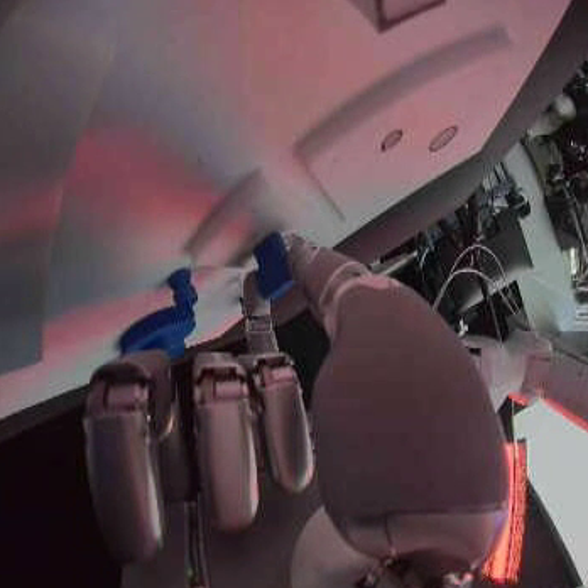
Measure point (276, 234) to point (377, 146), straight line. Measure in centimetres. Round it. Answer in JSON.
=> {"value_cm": 7}
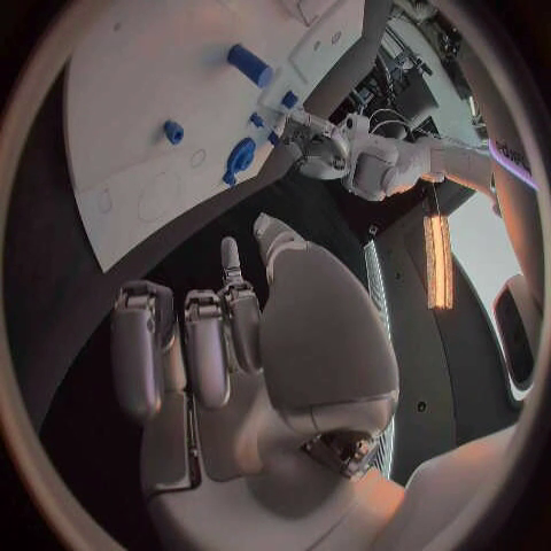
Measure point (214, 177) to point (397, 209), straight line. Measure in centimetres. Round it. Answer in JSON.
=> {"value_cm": 304}
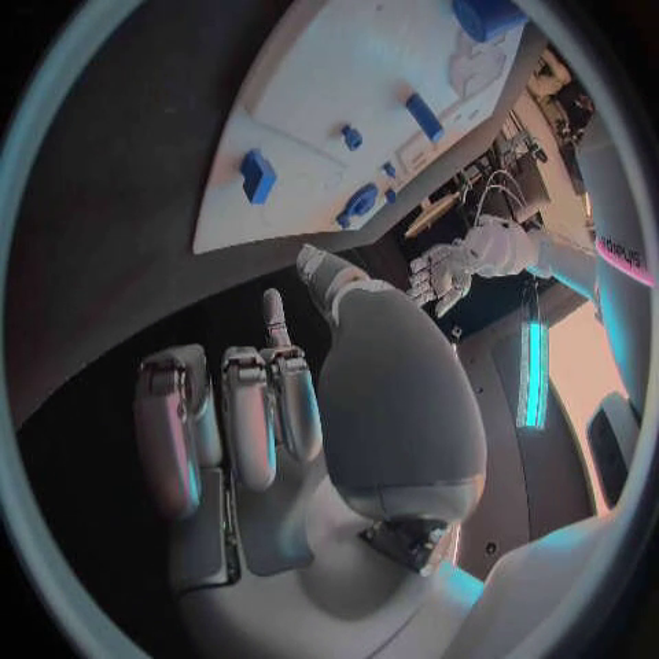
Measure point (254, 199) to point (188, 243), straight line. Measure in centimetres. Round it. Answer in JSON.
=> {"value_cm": 8}
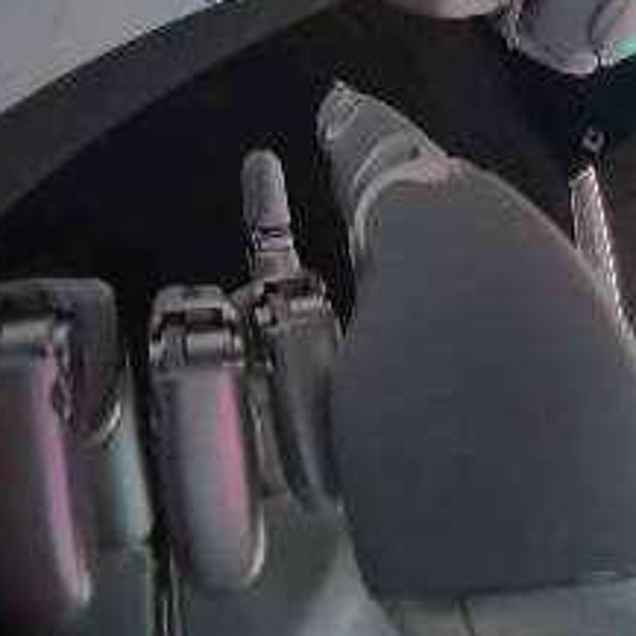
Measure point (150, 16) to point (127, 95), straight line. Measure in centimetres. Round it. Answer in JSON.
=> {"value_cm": 9}
